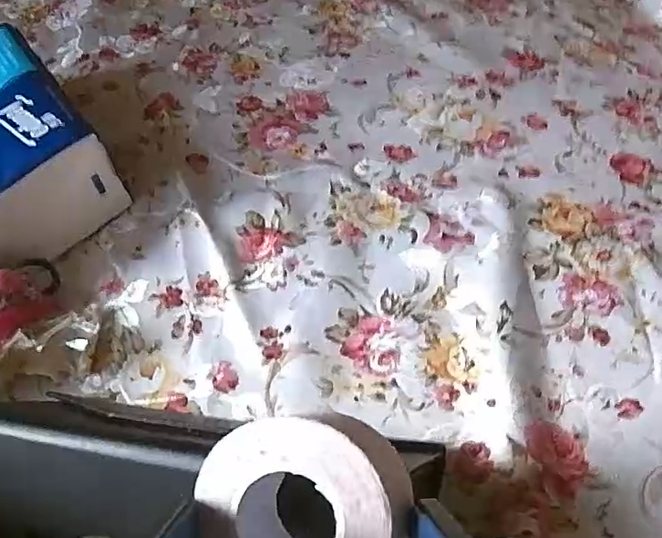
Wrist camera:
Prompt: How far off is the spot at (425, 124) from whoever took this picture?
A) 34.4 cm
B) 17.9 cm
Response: A)

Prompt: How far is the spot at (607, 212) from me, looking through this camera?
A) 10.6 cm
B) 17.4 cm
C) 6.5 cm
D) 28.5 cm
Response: D)

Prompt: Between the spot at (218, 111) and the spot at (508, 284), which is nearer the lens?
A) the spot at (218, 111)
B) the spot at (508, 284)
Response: B)

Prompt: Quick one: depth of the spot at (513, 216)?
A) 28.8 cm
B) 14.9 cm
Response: A)

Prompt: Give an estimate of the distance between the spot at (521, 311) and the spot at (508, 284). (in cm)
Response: 1.3 cm

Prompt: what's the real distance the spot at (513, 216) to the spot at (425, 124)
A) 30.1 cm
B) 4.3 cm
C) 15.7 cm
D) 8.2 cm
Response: D)

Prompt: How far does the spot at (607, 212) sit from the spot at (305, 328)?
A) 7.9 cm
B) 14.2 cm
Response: B)

